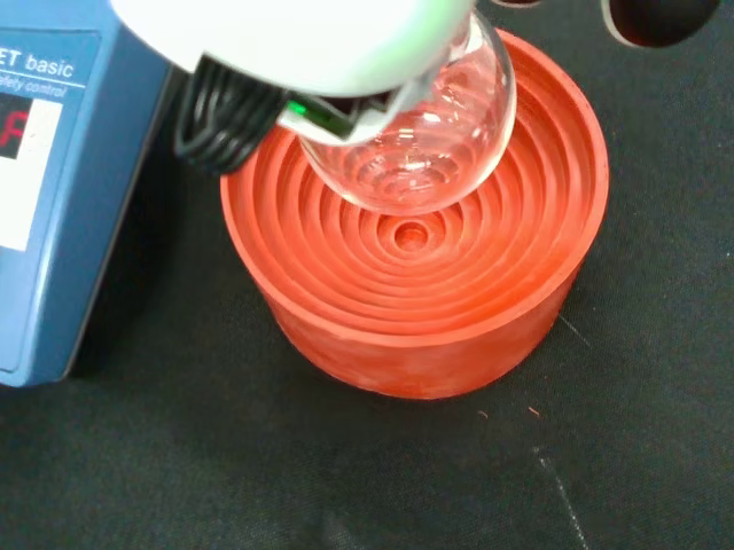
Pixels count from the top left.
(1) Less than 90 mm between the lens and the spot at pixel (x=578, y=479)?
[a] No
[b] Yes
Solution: [a] No
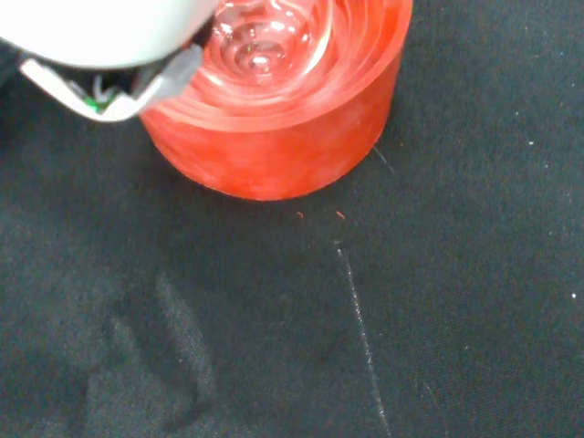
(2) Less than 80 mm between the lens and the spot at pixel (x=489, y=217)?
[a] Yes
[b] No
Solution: [b] No
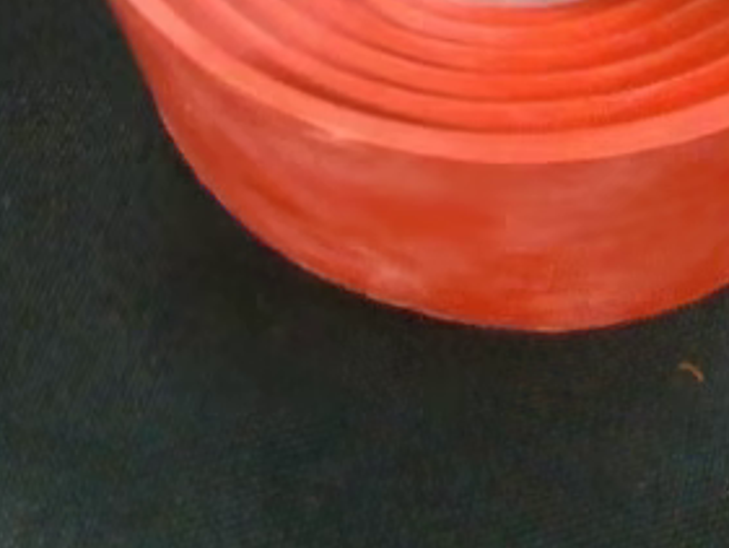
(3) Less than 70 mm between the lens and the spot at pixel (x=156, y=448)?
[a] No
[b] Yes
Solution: [a] No
